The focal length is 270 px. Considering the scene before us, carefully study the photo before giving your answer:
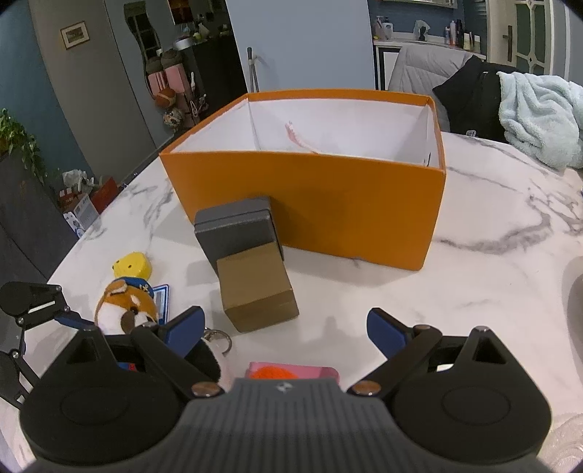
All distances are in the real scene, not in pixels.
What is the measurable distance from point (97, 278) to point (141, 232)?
4.00 inches

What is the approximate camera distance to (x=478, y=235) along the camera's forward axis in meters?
0.269

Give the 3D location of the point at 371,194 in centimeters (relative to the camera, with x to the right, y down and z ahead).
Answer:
(6.8, -4.1, 21.1)

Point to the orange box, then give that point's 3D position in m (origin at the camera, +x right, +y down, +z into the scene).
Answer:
(310, 203), at (0.020, -0.038, 0.245)

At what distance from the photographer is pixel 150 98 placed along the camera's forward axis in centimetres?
220.0

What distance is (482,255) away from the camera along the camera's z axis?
9.80 inches

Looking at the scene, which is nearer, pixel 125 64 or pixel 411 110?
pixel 411 110

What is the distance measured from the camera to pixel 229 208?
0.825ft

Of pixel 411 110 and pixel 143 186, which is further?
pixel 143 186

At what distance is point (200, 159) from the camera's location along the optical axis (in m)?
0.258

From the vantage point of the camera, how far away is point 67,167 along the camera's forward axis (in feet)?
4.989

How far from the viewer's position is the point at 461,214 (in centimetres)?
29.7

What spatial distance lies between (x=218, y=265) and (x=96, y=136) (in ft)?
7.656

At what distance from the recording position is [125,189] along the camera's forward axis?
50.6cm

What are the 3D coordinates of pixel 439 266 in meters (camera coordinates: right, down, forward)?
(0.157, 0.022, 0.252)

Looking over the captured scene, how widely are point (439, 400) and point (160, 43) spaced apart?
129.70 inches

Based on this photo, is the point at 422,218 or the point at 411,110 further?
the point at 411,110

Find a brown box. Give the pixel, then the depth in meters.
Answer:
(257, 287), 0.220 meters

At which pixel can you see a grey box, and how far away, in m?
(237,227), 0.240 m

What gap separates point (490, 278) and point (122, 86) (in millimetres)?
2789
